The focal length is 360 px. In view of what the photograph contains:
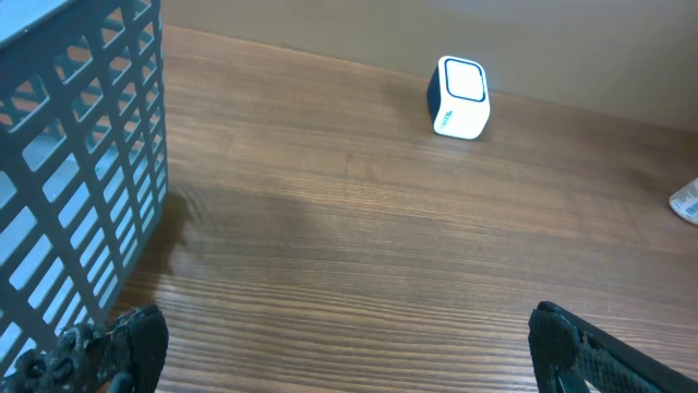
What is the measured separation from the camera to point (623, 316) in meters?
0.44

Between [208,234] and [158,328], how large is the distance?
12.41 inches

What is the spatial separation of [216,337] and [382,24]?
58.9cm

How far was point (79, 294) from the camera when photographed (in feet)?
0.77

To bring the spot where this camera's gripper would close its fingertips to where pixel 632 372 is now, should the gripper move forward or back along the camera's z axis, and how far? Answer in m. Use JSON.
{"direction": "back", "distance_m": 0.031}

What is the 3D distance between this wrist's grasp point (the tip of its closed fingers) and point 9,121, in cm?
16.2

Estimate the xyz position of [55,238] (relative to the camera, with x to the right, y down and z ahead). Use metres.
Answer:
(-0.160, 0.022, 0.189)

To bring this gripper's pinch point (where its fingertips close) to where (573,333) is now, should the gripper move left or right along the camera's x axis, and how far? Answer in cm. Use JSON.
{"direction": "right", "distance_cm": 5.0}

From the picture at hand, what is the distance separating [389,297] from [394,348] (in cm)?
5.4

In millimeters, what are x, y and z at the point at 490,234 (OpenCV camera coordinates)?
(190, 50, 483)

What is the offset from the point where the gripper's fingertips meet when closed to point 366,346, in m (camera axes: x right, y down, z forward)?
(0.017, 0.112, 0.250)

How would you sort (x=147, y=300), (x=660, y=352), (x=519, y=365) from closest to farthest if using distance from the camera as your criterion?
(x=147, y=300) → (x=519, y=365) → (x=660, y=352)

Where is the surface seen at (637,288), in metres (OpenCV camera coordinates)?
(0.392, 0.124, 0.478)

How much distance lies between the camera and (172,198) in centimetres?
40.5

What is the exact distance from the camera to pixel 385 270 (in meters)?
0.41

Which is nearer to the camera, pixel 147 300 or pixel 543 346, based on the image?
pixel 543 346

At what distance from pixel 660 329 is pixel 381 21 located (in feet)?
2.06

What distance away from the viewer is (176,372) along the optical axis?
29.5cm

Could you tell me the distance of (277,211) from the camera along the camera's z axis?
427mm

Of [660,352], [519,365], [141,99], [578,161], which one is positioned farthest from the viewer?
[578,161]

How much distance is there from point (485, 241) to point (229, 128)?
0.39 m

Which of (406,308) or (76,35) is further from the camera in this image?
(406,308)

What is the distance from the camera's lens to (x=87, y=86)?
0.18 metres

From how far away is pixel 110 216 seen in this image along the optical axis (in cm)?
26.1

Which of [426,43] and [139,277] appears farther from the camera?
[426,43]

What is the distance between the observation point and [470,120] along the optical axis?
1.924 ft

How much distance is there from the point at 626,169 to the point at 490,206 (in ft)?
1.21
